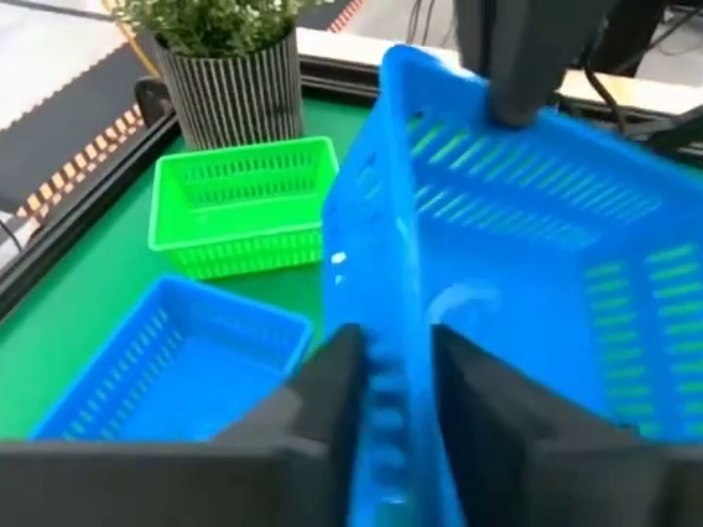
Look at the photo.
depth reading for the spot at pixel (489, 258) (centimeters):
17.7
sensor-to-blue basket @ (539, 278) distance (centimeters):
18.9
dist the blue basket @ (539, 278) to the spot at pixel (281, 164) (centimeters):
29.6
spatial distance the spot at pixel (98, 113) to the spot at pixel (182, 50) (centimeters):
197.2
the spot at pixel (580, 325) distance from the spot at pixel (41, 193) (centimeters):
196.5
